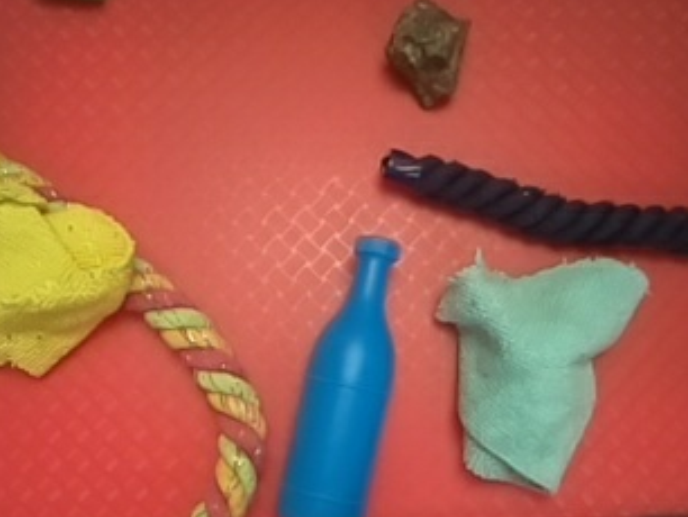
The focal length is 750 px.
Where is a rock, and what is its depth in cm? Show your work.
Pixel: (430, 50)
Endpoints: (409, 88), (448, 12)
Span in the image = sqrt((448 - 409)^2 + (88 - 12)^2) = 85 px
True span: about 3.4 cm
Distance = focal length * true span / span in the image = 750 * 3.4 / 85 = 30.0 cm
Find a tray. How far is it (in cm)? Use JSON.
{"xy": [259, 68], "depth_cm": 31.4}
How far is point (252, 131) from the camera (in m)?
0.311
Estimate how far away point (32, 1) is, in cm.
31.5
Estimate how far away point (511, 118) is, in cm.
31.3
